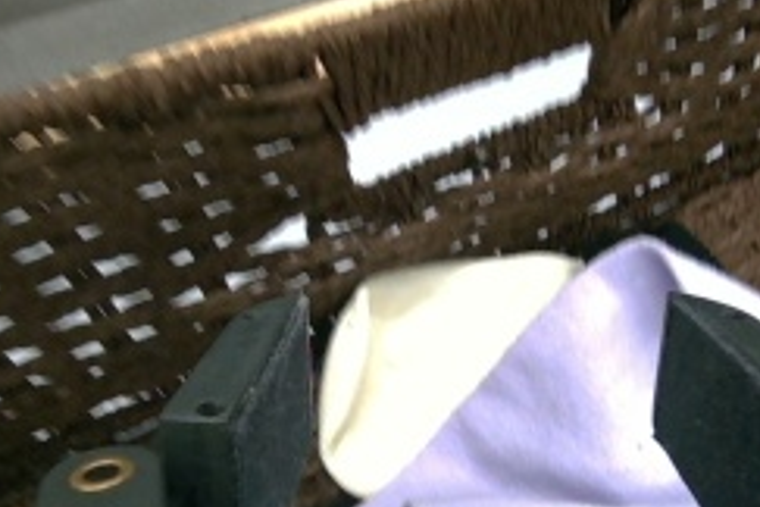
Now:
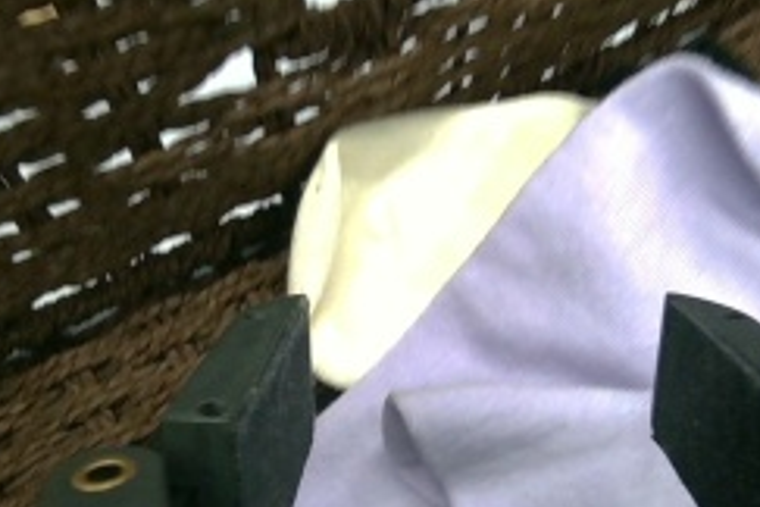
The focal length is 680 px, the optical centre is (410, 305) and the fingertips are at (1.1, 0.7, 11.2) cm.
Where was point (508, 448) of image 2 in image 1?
out of view
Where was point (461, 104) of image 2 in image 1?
[470, 258]
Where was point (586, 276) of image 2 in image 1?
[571, 409]
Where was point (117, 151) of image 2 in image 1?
[189, 288]
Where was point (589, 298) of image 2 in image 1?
[574, 428]
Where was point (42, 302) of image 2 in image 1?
[101, 410]
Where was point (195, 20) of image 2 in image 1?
[267, 194]
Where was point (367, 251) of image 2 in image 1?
[385, 377]
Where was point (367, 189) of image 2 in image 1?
[387, 324]
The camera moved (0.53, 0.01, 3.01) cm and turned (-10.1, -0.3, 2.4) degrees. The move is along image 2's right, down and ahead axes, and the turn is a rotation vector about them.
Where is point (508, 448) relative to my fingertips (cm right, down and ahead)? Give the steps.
Match in image 1: out of view, so can't triangulate
Depth ≈ 12.6 cm
Right of the camera = (x - centre x) × depth / focal length = (508 - 410) × 12.6 / 680 = 1.8 cm
Down from the camera = (y - centre y) × depth / focal length = (448 - 305) × 12.6 / 680 = 2.6 cm
Offset = (right, down, depth) - fingertips = (1.8, 2.6, 12.6) - (1.1, 0.7, 11.2) = (0.7, 1.9, 1.4) cm
Between the fingers? no
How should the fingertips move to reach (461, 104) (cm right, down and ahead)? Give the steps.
Match in image 1: (470, 258)
Lens distortion: small
Corrected for the turn = (470, 258) rotated by (10.1, 0.3, -2.4) degrees = (471, 132)
Shift in y = 132 - 104 = 28 px
Pixels from centre = 132 - 305 = -173 px
Depth = (focal length × move down - pixels from centre × move ahead) / shift = (680 × 0.01 - (-173) × 3.01) / 28 = (6.8 - (-520.73)) / 28 = 527.53 / 28 = 18.8 cm
Right of the camera = (x - centre x) × depth / focal length = (461 - 410) × 18.8 / 680 = 1.4 cm
Down from the camera = (y - centre y) × depth / focal length = (104 - 305) × 18.8 / 680 = -5.6 cm
Offset = (right, down, depth) - fingertips = (1.4, -5.6, 18.8) - (1.1, 0.7, 11.2) = (0.3, -6.3, 7.6) cm
Between the fingers? no
